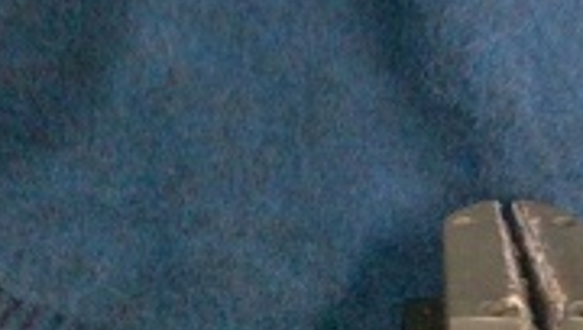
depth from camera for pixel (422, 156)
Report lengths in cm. 10.3 centimetres.
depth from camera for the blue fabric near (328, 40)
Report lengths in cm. 10.7 centimetres.
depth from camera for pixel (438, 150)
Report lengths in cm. 10.3 centimetres.
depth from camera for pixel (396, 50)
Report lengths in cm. 10.6 centimetres.
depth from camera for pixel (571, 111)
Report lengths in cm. 10.3 centimetres.
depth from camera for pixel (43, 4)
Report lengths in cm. 11.0 centimetres.
